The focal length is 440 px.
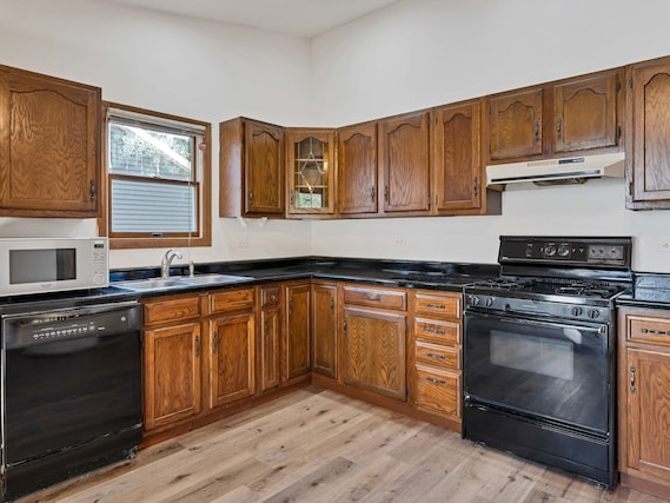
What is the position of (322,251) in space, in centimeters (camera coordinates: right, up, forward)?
(-13, 0, 449)

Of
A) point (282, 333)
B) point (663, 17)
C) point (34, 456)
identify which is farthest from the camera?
point (282, 333)

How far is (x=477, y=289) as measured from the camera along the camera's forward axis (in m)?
2.69

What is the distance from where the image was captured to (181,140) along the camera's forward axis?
362cm

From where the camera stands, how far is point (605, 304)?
7.24ft

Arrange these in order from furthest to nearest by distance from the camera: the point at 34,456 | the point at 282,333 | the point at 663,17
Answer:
the point at 282,333, the point at 663,17, the point at 34,456

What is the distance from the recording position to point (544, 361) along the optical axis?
95.6 inches

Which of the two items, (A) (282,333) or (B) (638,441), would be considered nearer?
(B) (638,441)

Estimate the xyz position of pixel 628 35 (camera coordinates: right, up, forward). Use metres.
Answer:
(1.79, 1.32, 2.68)

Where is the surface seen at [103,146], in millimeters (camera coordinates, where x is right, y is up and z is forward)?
(-1530, 692, 2912)

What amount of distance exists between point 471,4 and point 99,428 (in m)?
3.82

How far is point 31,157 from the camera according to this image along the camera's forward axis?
96.8 inches

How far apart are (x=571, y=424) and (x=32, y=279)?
297cm

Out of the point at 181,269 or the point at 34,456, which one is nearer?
the point at 34,456

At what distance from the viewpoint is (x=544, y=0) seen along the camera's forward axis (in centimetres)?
301

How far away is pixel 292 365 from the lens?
3.54 m

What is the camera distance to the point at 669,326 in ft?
6.85

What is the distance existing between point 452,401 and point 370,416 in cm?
62

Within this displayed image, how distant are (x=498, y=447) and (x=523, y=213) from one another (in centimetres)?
157

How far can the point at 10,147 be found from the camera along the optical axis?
2.39m

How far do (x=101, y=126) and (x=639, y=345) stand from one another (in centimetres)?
327

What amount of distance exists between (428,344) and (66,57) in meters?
3.07
